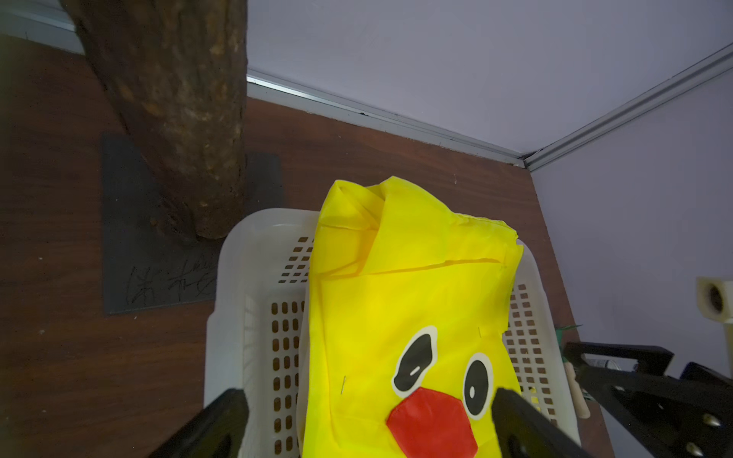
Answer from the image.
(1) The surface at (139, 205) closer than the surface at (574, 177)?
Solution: Yes.
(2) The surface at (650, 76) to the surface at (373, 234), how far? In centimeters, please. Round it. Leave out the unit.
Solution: 60
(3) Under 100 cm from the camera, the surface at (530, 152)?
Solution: Yes.
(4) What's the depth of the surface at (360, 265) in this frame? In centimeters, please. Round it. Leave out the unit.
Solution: 19
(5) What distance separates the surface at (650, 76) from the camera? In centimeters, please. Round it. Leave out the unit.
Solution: 44
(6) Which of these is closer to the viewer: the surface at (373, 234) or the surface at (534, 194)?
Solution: surface at (373, 234)
